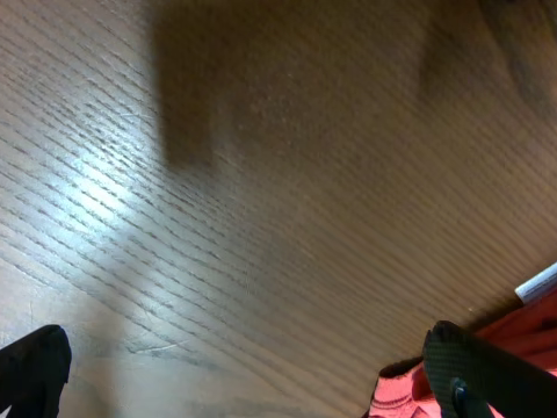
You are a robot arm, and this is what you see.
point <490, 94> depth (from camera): 15.3cm.
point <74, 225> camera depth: 15.0cm.
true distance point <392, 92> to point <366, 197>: 4.4cm.
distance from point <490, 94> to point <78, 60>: 15.5cm.
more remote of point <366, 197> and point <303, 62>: Point <366, 197>.
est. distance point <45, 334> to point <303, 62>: 11.7cm.
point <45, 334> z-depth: 8.0cm.
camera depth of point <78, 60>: 12.5cm.
